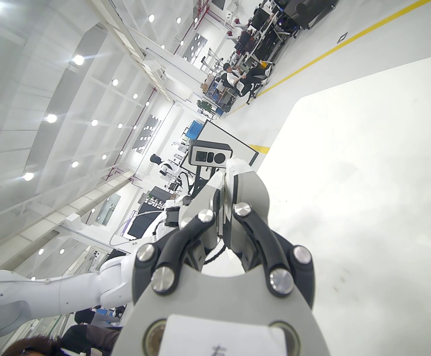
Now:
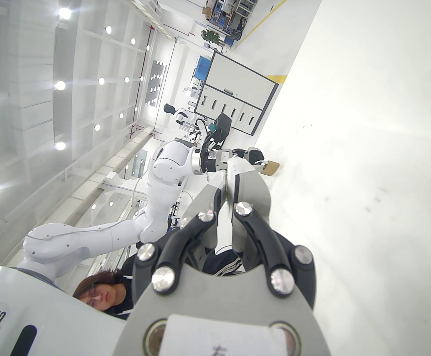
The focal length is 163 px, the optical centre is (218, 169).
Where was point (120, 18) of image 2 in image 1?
[127, 76]
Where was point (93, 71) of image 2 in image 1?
[89, 113]
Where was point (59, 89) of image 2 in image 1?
[48, 121]
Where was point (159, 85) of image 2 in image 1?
[150, 135]
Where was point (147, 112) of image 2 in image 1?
[132, 157]
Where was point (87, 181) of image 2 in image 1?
[43, 220]
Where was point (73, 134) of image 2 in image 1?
[46, 166]
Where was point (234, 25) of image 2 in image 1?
[225, 101]
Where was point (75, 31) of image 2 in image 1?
[83, 75]
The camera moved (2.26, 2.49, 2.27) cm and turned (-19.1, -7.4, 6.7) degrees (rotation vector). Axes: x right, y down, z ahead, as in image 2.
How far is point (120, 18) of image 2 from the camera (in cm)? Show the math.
In image 1: (127, 76)
Lens distortion: too large to triangulate
Depth by eye ≈ 378.0 cm
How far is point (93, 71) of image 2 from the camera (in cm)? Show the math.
In image 1: (89, 113)
Lens distortion: too large to triangulate
Depth by eye ≈ 360.7 cm
